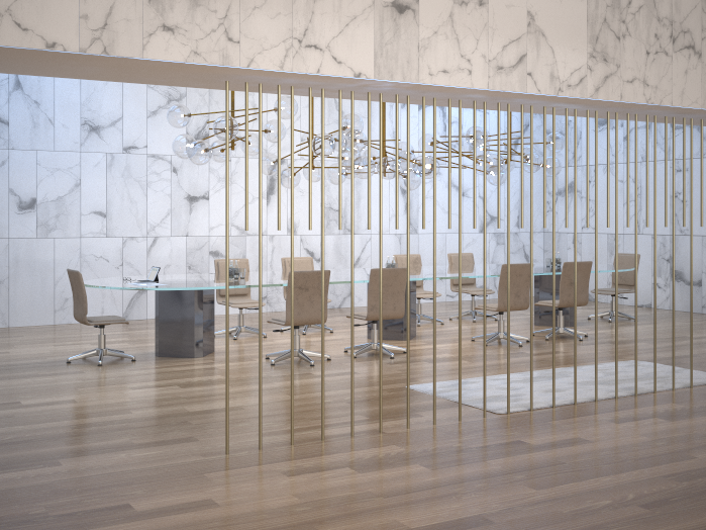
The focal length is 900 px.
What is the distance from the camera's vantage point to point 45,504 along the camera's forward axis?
4904mm

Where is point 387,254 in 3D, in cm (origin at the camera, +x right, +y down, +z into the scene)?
(60, -19, 1575)

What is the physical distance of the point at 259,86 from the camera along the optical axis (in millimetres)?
5938

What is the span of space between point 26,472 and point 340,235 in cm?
1008

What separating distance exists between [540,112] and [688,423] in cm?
295

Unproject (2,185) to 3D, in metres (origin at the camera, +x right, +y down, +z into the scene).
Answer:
(-4.91, -1.11, 12.39)

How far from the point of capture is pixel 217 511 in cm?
481

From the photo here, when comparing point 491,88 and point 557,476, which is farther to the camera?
point 491,88

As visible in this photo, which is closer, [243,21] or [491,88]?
[243,21]

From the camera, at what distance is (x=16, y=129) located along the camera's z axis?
12445 millimetres

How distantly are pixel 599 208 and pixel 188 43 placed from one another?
1228cm

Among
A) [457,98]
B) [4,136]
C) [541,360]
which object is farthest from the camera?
[4,136]

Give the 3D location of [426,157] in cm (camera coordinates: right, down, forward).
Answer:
(92, -135, 1117)

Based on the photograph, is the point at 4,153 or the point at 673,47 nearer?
the point at 673,47

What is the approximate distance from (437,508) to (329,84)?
302 cm

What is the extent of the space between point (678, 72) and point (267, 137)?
4.93 metres

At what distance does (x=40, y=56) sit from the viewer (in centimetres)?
516

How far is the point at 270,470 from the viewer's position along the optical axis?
18.3 ft

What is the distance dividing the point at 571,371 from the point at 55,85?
826 cm

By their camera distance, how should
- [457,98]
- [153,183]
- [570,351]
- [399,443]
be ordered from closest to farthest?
[399,443], [457,98], [570,351], [153,183]

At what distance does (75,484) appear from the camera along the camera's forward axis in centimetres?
526

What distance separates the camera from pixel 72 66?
18.1 feet

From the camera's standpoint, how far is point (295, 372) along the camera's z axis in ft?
29.6
